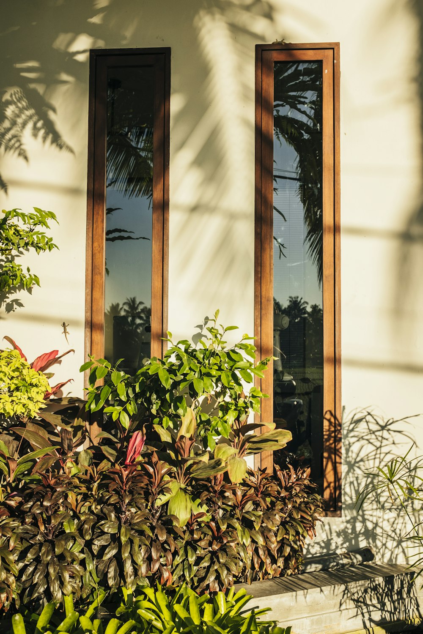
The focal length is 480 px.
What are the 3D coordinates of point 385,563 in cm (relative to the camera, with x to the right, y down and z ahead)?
(106, 150, 292)

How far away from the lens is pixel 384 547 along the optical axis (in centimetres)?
300

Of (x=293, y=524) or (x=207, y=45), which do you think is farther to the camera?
(x=207, y=45)

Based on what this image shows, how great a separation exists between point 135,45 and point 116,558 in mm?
3098

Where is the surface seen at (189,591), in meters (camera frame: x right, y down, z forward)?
(-0.09, 1.16, 2.02)

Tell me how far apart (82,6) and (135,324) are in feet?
7.14

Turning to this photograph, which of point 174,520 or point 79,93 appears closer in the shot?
point 174,520

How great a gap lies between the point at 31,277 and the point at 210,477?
159 cm

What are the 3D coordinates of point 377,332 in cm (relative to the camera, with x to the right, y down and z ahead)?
(107, 10, 309)

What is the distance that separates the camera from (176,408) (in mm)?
2676

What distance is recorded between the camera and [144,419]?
10.2 ft

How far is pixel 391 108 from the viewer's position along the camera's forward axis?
10.2 ft

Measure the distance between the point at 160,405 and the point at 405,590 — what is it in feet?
5.48

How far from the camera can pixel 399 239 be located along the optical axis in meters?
3.11

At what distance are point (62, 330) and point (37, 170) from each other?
1.09 meters

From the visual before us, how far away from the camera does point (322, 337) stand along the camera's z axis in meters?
3.14

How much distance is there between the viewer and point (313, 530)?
271cm

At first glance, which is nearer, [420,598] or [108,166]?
[420,598]

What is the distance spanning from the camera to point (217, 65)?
124 inches

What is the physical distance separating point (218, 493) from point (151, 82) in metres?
2.66

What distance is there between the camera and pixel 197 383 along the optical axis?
257 cm
